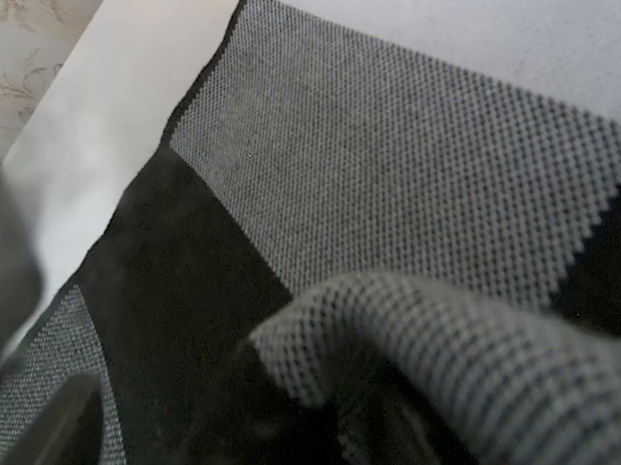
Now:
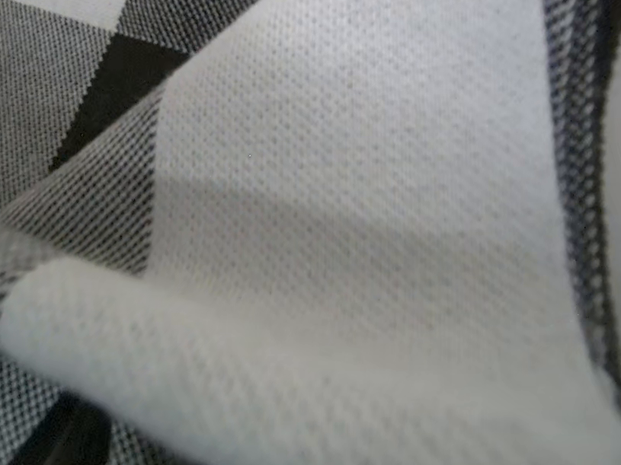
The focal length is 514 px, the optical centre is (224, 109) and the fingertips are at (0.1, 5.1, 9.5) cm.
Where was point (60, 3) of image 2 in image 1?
[529, 72]
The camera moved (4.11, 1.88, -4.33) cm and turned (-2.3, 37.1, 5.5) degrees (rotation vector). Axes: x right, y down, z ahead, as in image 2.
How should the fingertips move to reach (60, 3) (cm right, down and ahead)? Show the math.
Same point in image 1: (529, 72)
Lens distortion: small
With the camera's turn undone = (529, 72) rotated by (2.3, -37.1, -5.5) degrees = (162, 47)
Shift in x = 162 − 60 = 102 px
Pixels from centre = 162 − 224 = -62 px
Depth = (focal length × move right − pixels from centre × move ahead) / shift = (514 × 4.11 − (-62) × (-4.33)) / 102 = (2112.54 − 268.46) / 102 = 1844.08 / 102 = 18.1 cm
Right of the camera ≈ -5.8 cm
Down from the camera ≈ -3.5 cm
Offset = (right, down, depth) − fingertips = (-5.8, -3.5, 18.1) − (0.1, 5.1, 9.5) = (-5.9, -8.6, 8.6) cm
Between the fingers? no
